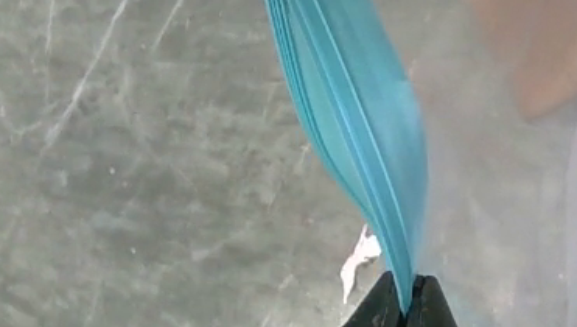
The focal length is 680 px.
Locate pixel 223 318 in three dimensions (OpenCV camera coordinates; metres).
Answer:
(-0.032, 0.079, 0.354)

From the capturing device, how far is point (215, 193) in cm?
35.7

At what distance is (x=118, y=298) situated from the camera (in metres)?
0.39

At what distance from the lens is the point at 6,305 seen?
0.43 meters

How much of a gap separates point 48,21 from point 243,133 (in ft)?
0.46

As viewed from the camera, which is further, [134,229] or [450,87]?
[134,229]

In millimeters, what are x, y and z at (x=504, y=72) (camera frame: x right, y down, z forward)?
(90, -39, 274)

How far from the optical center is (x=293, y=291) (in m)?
0.33

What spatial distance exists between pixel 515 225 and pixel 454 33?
0.291 feet

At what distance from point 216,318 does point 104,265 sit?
0.07m

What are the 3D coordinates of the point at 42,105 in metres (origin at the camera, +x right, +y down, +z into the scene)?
(-0.133, -0.032, 0.416)

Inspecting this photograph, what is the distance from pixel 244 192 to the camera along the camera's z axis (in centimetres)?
34.9

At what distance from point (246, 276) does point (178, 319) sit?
49 mm

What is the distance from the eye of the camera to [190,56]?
366mm

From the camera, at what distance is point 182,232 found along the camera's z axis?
36.7 centimetres

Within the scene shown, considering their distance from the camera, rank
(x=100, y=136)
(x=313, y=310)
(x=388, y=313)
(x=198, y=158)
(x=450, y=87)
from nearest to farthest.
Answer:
1. (x=388, y=313)
2. (x=450, y=87)
3. (x=313, y=310)
4. (x=198, y=158)
5. (x=100, y=136)

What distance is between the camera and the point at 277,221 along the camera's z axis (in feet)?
1.11

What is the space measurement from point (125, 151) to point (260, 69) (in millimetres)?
92

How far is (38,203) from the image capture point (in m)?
0.42

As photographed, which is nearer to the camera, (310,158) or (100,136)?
(310,158)

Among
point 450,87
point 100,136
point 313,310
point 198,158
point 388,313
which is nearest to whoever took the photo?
point 388,313

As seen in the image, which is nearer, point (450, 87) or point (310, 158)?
point (450, 87)

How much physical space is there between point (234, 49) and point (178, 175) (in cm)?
7.1
